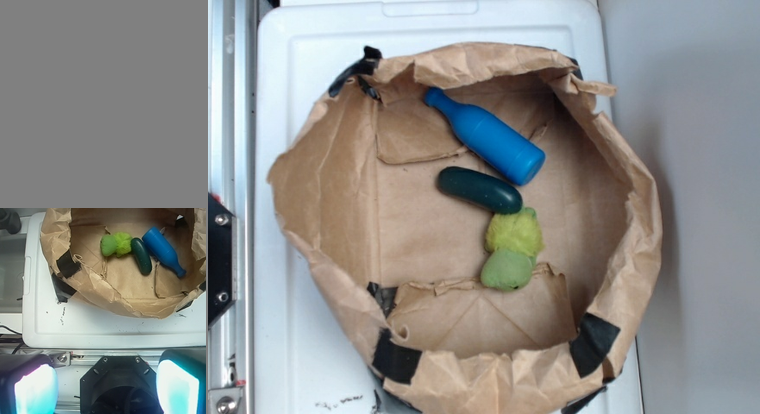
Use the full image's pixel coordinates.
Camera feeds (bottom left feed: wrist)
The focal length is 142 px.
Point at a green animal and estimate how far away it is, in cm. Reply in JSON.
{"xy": [115, 244], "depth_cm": 25.7}
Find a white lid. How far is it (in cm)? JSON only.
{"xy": [121, 328], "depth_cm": 28.0}
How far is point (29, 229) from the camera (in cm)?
29.9
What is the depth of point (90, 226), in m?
0.286
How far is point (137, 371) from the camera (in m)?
0.250
